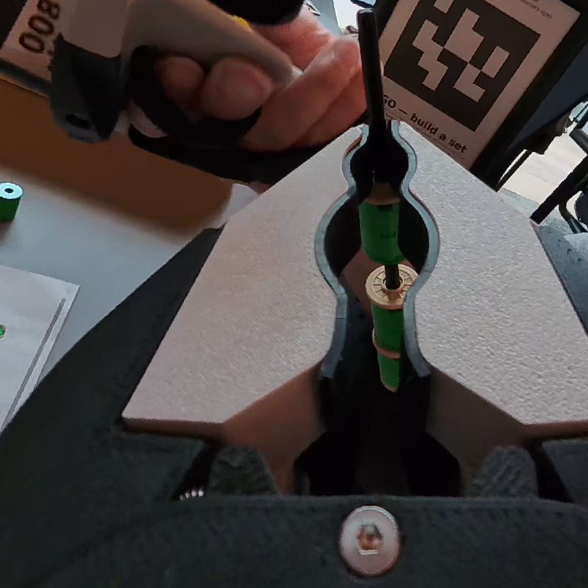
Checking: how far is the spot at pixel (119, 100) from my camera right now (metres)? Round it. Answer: 0.17m.
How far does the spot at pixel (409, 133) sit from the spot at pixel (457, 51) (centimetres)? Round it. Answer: Around 57cm, point to point.
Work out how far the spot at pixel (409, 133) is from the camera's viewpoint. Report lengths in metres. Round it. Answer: The depth is 0.12m.
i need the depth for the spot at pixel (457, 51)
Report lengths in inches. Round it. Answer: 23in or so.
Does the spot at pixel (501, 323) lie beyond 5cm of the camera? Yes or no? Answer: yes
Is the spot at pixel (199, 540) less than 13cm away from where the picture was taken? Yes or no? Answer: yes
